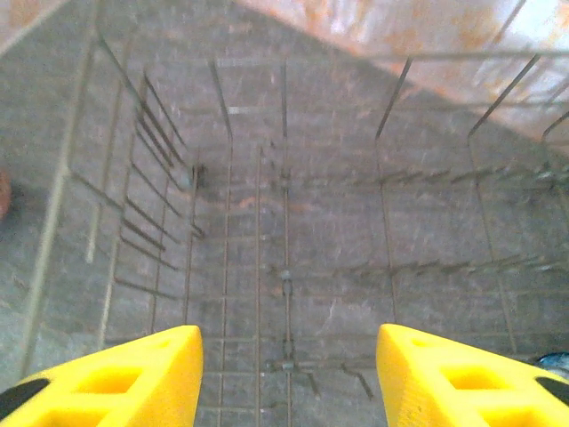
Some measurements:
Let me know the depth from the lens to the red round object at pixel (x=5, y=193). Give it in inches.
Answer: 16.0 inches
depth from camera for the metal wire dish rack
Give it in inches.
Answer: 16.8 inches
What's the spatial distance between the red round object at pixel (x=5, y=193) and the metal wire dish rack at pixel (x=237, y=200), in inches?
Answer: 10.8 inches
